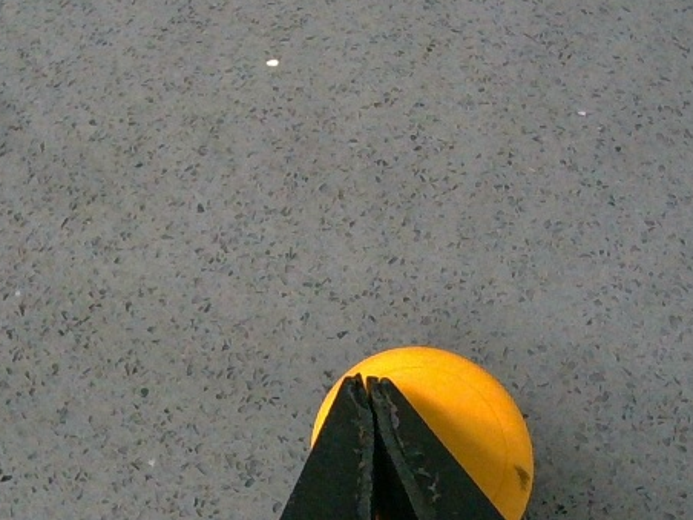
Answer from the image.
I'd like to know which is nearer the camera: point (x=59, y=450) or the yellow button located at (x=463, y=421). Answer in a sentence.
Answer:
That would be the yellow button located at (x=463, y=421).
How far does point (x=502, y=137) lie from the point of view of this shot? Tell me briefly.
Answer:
Depth: 23.5 cm.
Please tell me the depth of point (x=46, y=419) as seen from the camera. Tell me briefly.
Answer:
Looks like 18.5 cm.
